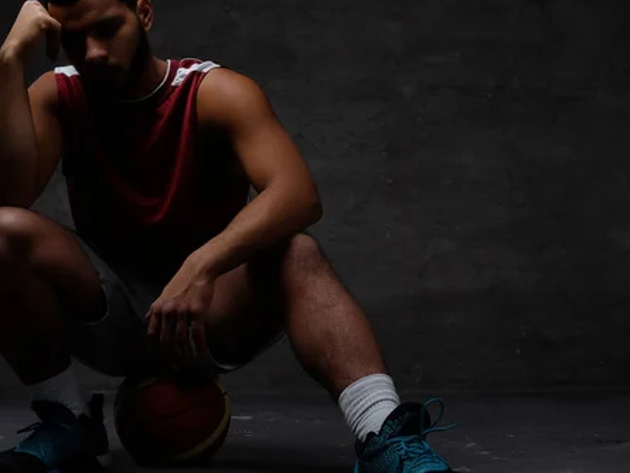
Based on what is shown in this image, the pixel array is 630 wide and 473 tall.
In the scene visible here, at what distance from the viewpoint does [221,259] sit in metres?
2.59

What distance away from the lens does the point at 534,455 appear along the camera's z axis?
3.23m

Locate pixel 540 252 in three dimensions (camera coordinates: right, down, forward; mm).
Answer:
(740, 53, 4589)

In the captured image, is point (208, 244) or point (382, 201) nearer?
point (208, 244)

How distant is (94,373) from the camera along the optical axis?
4.50 meters

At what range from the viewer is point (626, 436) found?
3.51m

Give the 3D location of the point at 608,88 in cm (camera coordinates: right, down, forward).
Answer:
(97, -49, 459)

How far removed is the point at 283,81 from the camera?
456 centimetres

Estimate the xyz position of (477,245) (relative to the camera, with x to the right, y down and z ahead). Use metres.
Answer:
(0.53, 0.03, 4.58)

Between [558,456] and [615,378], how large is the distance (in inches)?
57.8

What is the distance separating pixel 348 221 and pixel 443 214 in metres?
0.31

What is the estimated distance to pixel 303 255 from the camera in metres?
2.67

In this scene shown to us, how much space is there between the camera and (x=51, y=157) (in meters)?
2.85

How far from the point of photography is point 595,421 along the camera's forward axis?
3.80 metres

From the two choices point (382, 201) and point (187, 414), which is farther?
point (382, 201)

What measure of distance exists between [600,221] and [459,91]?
2.08ft

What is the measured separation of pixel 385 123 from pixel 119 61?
1.89 m

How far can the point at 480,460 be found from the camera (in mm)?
3157

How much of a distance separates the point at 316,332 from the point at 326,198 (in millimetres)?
1976

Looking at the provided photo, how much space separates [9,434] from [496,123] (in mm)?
1896
